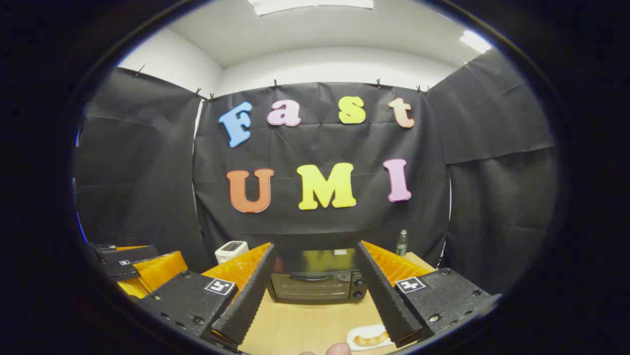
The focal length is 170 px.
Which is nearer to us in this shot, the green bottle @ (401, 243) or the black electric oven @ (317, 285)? black electric oven
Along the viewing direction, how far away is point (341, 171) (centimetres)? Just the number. 105.2
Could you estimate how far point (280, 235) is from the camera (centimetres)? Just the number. 98.0
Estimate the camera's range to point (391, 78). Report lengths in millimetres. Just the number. 1204
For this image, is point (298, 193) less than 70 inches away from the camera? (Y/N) Y
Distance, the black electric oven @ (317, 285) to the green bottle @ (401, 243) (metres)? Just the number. 0.553
